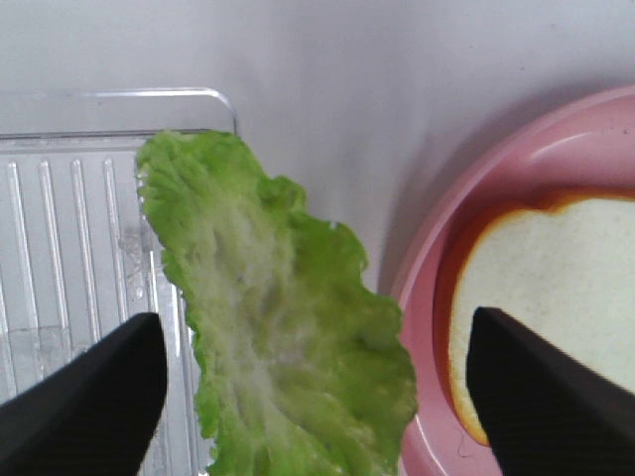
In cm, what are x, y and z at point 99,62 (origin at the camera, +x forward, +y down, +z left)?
(17.7, -5.5, 7.7)

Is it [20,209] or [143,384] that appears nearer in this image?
[143,384]

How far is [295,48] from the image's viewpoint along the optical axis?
0.602 feet

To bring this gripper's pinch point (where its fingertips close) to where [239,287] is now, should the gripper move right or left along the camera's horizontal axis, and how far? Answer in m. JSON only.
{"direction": "left", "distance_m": 0.021}

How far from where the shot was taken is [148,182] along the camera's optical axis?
0.153 m

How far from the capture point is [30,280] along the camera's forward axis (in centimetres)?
18.6

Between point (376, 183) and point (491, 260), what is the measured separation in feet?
0.170

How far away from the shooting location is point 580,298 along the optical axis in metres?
0.184

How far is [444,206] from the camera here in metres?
0.176

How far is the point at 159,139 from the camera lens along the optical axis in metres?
0.131

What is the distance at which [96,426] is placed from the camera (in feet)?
0.281

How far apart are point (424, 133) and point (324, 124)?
0.040 m

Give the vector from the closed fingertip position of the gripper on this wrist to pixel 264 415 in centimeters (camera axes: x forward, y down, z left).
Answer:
(1.8, 2.4, 1.4)

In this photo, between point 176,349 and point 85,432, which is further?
point 176,349

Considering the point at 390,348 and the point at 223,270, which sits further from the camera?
the point at 223,270

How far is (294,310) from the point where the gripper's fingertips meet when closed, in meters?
0.010

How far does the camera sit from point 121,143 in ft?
0.594

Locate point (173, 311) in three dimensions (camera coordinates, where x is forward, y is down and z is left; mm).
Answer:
(194, 38, 56)

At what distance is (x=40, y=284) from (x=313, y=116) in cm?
12.1

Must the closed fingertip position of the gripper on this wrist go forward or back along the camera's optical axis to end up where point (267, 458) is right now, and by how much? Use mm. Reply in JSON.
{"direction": "forward", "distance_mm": 19}

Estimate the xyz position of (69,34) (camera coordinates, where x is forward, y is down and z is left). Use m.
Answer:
(0.174, -0.064, 0.086)

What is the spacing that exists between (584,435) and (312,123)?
0.140 metres

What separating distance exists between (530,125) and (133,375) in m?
0.146

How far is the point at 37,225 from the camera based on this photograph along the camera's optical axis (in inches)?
7.19

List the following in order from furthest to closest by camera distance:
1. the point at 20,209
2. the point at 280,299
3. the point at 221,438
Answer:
the point at 20,209 > the point at 221,438 > the point at 280,299

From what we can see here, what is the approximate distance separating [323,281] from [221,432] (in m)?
0.081

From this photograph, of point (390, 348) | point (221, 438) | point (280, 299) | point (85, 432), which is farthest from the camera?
point (221, 438)
